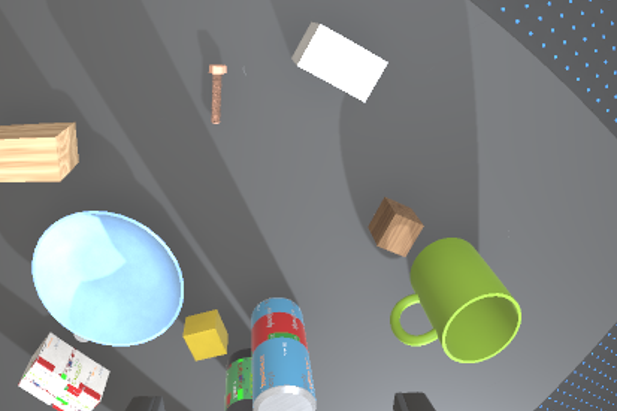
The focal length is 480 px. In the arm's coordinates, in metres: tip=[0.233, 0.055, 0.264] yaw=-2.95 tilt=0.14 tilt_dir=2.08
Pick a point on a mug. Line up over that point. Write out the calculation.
Mug: at (450, 289)
Going straight down, the gripper lands at: (258, 126)
Gap right in the picture ≈ 0.163 m
Gap up in the picture ≈ -0.126 m
Picture right, in the arm's axes = (cos(yaw), sin(yaw)) = (cos(-2.95), sin(-2.95)) = (-0.982, -0.190)
Picture up, in the arm's axes = (-sin(yaw), cos(yaw)) = (0.190, -0.982)
Move = gap right × picture right + gap up × picture up = 0.163 × (-0.982, -0.190) + (-0.126) × (0.190, -0.982) = (-0.184, 0.093) m
New position = tip + move = (0.233, 0.055) + (-0.184, 0.093) = (0.049, 0.148) m
Length of the move = √((-0.184)² + 0.093²) = 0.206 m
Lined up already (within 0.02 m)? 0.206 ≥ 0.02, so no
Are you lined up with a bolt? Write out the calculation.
Bolt: at (217, 90)
Going straight down, the gripper lands at: (258, 126)
Gap right in the picture ≈ -0.033 m
Gap up in the picture ≈ 0.034 m
Picture right, in the arm's axes = (cos(yaw), sin(yaw)) = (cos(-2.95), sin(-2.95)) = (-0.982, -0.190)
Picture up, in the arm's axes = (-sin(yaw), cos(yaw)) = (0.190, -0.982)
Move = gap right × picture right + gap up × picture up = -0.033 × (-0.982, -0.190) + 0.034 × (0.190, -0.982) = (0.039, -0.027) m
New position = tip + move = (0.233, 0.055) + (0.039, -0.027) = (0.272, 0.028) m
Length of the move = √(0.039² + (-0.027)²) = 0.047 m
Lined up (within 0.02 m)? 0.047 ≥ 0.02, so no
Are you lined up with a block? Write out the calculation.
Block: at (338, 62)
Going straight down, the gripper lands at: (258, 126)
Gap right in the picture ≈ 0.059 m
Gap up in the picture ≈ 0.061 m
Picture right, in the arm's axes = (cos(yaw), sin(yaw)) = (cos(-2.95), sin(-2.95)) = (-0.982, -0.190)
Picture up, in the arm's axes = (-sin(yaw), cos(yaw)) = (0.190, -0.982)
Move = gap right × picture right + gap up × picture up = 0.059 × (-0.982, -0.190) + 0.061 × (0.190, -0.982) = (-0.046, -0.071) m
New position = tip + move = (0.233, 0.055) + (-0.046, -0.071) = (0.187, -0.016) m
Length of the move = √((-0.046)² + (-0.071)²) = 0.085 m
Lined up (within 0.02 m)? 0.085 ≥ 0.02, so no
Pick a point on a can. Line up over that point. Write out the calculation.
Can: at (281, 365)
Going straight down, the gripper lands at: (258, 126)
Gap right in the picture ≈ 0.012 m
Gap up in the picture ≈ -0.174 m
Picture right, in the arm's axes = (cos(yaw), sin(yaw)) = (cos(-2.95), sin(-2.95)) = (-0.982, -0.190)
Picture up, in the arm's axes = (-sin(yaw), cos(yaw)) = (0.190, -0.982)
Move = gap right × picture right + gap up × picture up = 0.012 × (-0.982, -0.190) + (-0.174) × (0.190, -0.982) = (-0.045, 0.169) m
New position = tip + move = (0.233, 0.055) + (-0.045, 0.169) = (0.188, 0.224) m
Length of the move = √((-0.045)² + 0.169²) = 0.175 m
Lined up already (within 0.02 m)? 0.175 ≥ 0.02, so no
